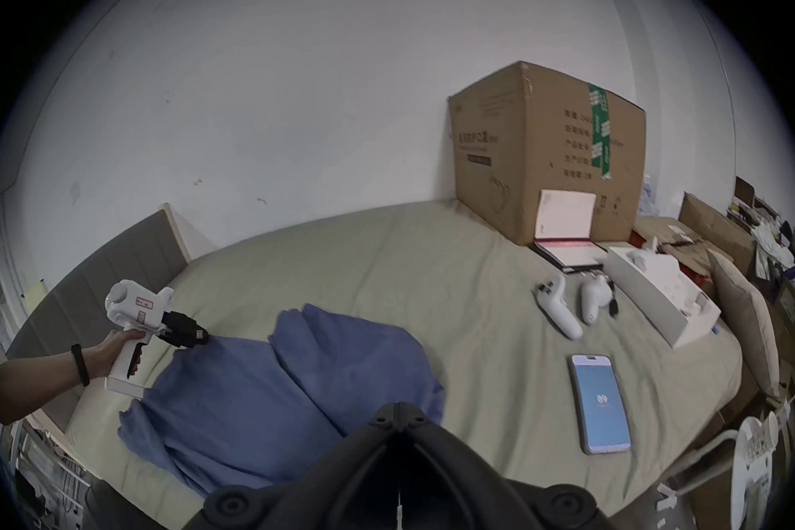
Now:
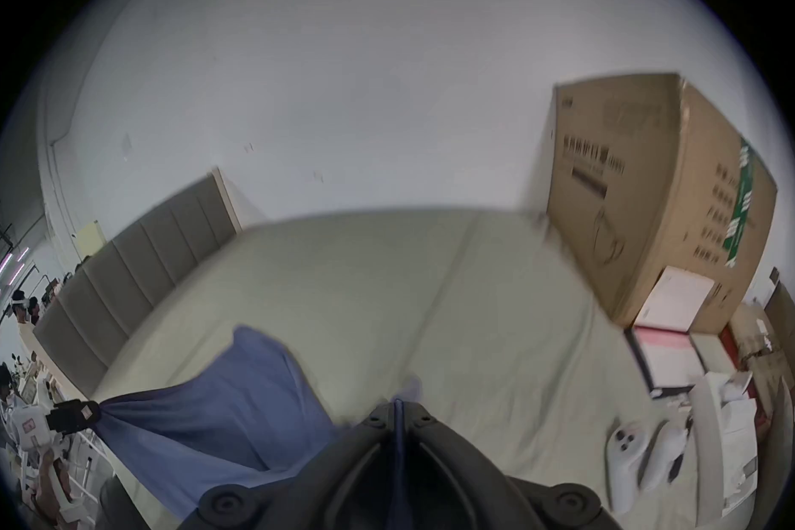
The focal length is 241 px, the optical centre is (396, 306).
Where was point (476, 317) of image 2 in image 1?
[409, 258]
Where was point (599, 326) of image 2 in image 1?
[506, 246]
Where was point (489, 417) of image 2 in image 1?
[435, 302]
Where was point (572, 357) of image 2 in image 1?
[488, 264]
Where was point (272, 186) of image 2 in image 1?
[220, 214]
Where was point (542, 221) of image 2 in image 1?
[452, 202]
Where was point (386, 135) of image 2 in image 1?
[317, 156]
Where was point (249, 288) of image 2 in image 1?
[218, 289]
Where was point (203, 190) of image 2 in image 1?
[157, 226]
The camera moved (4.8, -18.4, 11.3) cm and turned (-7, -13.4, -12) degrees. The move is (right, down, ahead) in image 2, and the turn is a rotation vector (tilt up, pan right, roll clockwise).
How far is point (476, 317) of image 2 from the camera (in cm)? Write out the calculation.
Same point in image 1: (409, 258)
Lens distortion: small
Corrected for the turn = (409, 258) rotated by (7, 13.4, 12) degrees = (482, 234)
Shift in y = 234 − 317 = -83 px
Pixels from centre = 234 − 306 = -72 px
Depth = (focal length × move down − pixels from centre × move ahead) ÷ shift = (241 × (-18.4) − (-72) × 11.3) ÷ (-83) = (-4434.4 − (-813.6)) ÷ (-83) = -3620.8 ÷ (-83) = 43.6 cm
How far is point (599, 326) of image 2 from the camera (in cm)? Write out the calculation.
Same point in image 1: (506, 246)
Lens distortion: too large to triangulate
Depth by eye ≈ 37.0 cm
